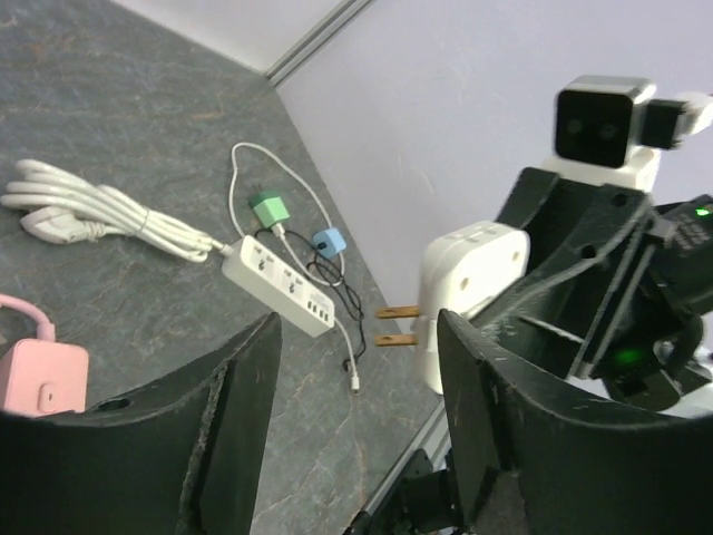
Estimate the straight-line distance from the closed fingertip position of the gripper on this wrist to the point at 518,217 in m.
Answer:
0.119

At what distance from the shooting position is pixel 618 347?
1.000 ft

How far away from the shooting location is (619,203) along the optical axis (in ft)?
0.681

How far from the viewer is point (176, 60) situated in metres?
0.617

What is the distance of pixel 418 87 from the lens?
0.794 metres

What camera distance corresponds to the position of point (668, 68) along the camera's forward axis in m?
0.637

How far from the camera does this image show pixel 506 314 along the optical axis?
0.172 meters

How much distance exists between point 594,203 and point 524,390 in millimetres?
162

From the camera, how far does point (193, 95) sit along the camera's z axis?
609mm

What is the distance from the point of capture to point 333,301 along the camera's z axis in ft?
2.135

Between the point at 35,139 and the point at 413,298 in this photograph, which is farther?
the point at 413,298

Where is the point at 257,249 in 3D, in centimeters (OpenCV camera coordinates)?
(-12.2, -2.3, 50.8)

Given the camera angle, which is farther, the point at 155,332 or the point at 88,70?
the point at 88,70

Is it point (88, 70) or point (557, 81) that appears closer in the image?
point (88, 70)

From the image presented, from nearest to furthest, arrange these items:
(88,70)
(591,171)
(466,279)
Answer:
(466,279)
(591,171)
(88,70)

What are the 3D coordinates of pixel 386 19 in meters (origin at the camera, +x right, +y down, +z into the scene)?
(0.044, -0.465, 0.806)

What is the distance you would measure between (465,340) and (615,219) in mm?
132

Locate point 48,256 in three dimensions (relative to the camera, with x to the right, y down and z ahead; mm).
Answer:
(-244, -9, 335)

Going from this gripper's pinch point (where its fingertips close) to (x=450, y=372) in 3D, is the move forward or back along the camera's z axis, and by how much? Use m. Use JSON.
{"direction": "back", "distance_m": 0.025}

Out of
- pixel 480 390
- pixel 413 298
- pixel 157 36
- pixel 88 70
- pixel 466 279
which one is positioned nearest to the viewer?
pixel 480 390

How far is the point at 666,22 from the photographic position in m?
0.632

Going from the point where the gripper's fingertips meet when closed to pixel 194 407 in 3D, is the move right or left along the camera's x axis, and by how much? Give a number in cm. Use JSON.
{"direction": "left", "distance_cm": 2.7}

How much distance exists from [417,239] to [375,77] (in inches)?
12.49

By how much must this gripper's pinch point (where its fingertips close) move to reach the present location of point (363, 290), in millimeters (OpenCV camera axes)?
(4, 18, 602)

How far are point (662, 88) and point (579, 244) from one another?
0.620 metres

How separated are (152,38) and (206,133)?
0.504 feet

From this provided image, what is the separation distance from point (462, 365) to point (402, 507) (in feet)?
1.609
